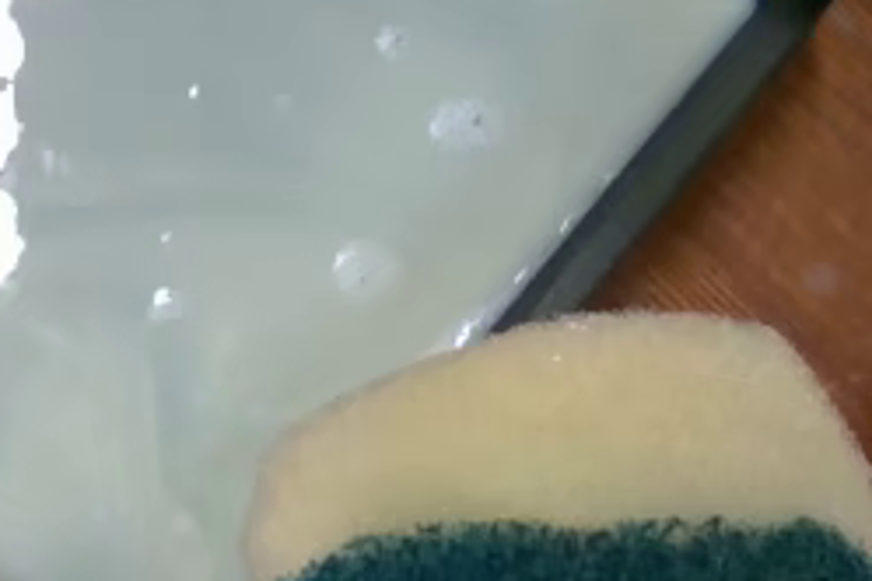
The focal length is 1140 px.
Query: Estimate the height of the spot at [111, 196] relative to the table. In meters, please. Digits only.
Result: 0.000
